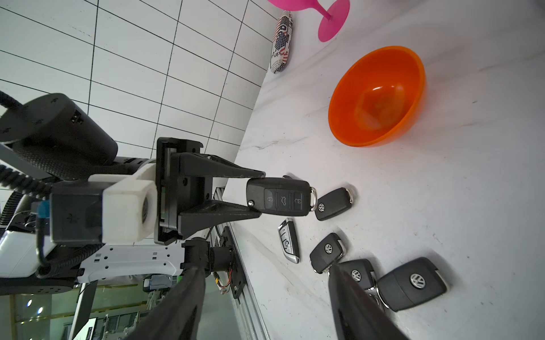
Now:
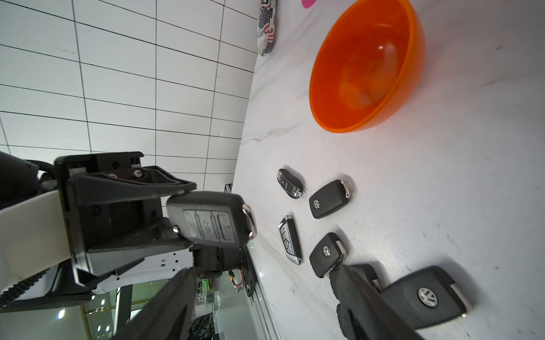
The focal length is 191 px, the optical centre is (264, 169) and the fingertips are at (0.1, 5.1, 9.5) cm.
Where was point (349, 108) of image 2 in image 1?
[361, 128]
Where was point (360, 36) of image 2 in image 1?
[377, 75]
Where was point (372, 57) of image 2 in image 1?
[384, 93]
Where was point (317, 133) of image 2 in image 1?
[324, 147]
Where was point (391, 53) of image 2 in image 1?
[400, 92]
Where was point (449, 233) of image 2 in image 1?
[434, 233]
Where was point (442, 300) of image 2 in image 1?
[429, 282]
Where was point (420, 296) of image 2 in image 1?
[411, 280]
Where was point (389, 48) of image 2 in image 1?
[399, 88]
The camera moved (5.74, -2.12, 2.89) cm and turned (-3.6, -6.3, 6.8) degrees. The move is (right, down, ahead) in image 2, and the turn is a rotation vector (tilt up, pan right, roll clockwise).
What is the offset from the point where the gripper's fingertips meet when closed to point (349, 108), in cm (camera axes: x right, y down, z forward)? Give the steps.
Same point in image 1: (361, 128)
Lens distortion: small
Without the rotation = (361, 128) rotated by (3.6, 6.3, -6.8) degrees = (384, 99)
Parallax in x = 384 - 349 = 35 px
Pixels from centre = 384 - 264 = 120 px
Depth = (focal length * move right - pixels from centre * move ahead) / parallax = (191 * 5.74 - 120 * 2.89) / 35 = (1096.34 - 346.8) / 35 = 749.54 / 35 = 21.4 cm
Right of the camera: about 9.6 cm
Down from the camera: about -6.5 cm
From the fingertips = (right, down, depth) - fingertips = (9.6, -6.5, 21.4) - (0.1, 5.1, 9.5) = (9.5, -11.6, 11.9) cm
Is that point where the fingertips would close? no
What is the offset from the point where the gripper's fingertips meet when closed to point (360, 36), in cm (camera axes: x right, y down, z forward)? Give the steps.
Same point in image 1: (377, 75)
Lens distortion: small
Without the rotation = (377, 75) rotated by (3.6, 6.3, -6.8) degrees = (398, 36)
Parallax in x = 398 - 360 = 38 px
Pixels from centre = 398 - 264 = 134 px
Depth = (focal length * move right - pixels from centre * move ahead) / parallax = (191 * 5.74 - 134 * 2.89) / 38 = (1096.34 - 387.26) / 38 = 709.08 / 38 = 18.7 cm
Right of the camera: about 9.4 cm
Down from the camera: about -12.2 cm
From the fingertips = (right, down, depth) - fingertips = (9.4, -12.2, 18.7) - (0.1, 5.1, 9.5) = (9.3, -17.3, 9.2) cm
Is that point where the fingertips would close? no
